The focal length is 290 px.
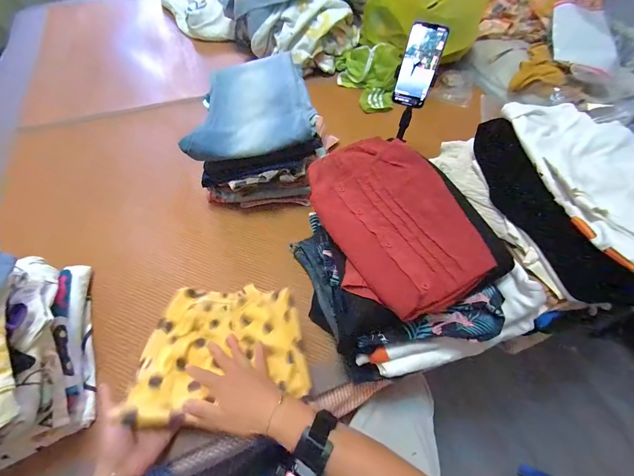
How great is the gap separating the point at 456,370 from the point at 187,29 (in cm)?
153.1

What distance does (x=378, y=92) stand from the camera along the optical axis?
0.94 m

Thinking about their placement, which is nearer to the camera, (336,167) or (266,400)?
(266,400)

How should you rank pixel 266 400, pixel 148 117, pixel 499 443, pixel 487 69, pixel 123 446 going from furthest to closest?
1. pixel 487 69
2. pixel 148 117
3. pixel 499 443
4. pixel 123 446
5. pixel 266 400

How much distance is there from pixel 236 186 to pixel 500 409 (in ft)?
2.88

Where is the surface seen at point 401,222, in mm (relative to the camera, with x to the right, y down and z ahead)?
(134, -25, 454)

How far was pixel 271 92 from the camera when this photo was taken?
63.1 cm

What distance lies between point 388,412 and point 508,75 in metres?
1.09

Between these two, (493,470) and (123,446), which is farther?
(493,470)

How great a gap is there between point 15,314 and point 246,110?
51.3 cm

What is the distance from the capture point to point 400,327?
1.376 feet

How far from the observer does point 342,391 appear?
512 mm

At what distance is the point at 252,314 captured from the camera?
50.5 cm

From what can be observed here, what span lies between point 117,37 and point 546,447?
1.74m

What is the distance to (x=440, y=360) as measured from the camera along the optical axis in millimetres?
426

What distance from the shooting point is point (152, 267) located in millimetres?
630

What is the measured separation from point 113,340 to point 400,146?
66.6cm

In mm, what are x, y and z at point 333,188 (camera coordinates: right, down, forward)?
(28, -85, 491)

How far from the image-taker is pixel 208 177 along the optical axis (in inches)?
24.99

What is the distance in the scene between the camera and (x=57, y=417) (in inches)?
15.62

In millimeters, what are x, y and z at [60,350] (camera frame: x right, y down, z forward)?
(-402, 176, 449)

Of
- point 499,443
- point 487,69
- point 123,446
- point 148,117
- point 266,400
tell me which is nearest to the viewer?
point 266,400

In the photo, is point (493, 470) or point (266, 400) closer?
point (266, 400)
